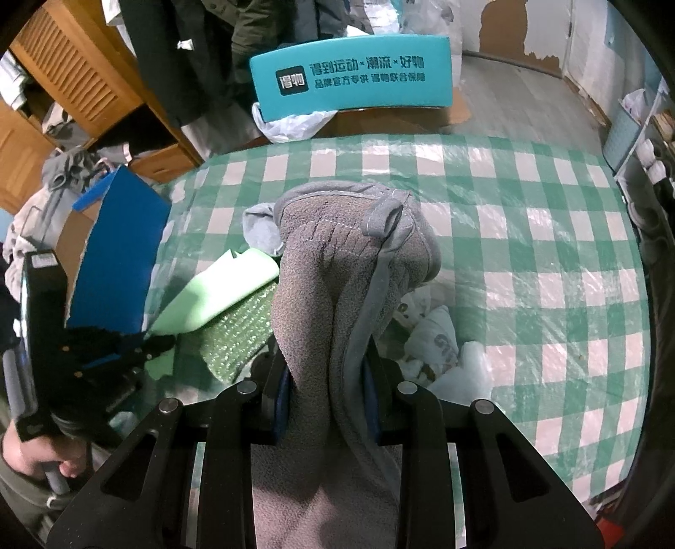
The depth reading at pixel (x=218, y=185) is 0.304 m.
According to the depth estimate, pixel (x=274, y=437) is 0.064 m from the camera.
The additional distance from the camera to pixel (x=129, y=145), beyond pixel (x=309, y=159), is 0.474 m.
